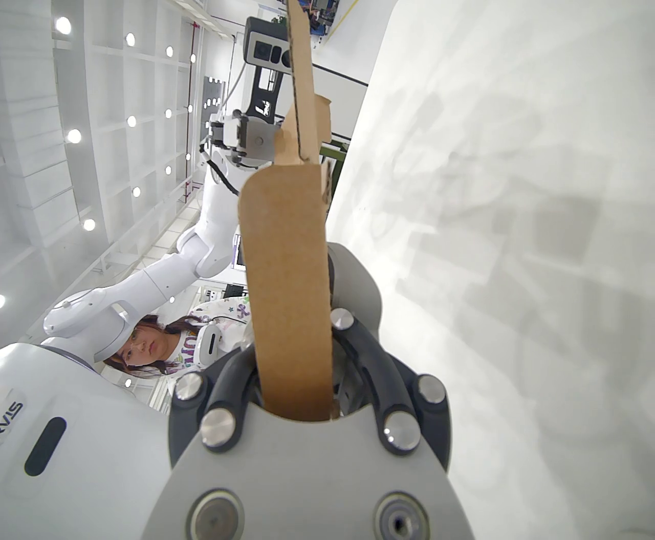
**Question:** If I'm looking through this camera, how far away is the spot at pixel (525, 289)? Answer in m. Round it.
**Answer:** 0.16 metres

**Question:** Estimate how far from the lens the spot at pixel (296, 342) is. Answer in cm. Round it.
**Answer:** 7 centimetres

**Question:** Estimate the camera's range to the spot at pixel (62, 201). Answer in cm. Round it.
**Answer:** 384 centimetres

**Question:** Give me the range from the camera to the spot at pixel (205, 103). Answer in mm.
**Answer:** 6265 millimetres

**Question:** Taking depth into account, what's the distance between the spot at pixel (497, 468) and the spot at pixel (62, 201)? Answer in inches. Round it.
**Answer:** 235 inches

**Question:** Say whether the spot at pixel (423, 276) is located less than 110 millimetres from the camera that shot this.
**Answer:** nope

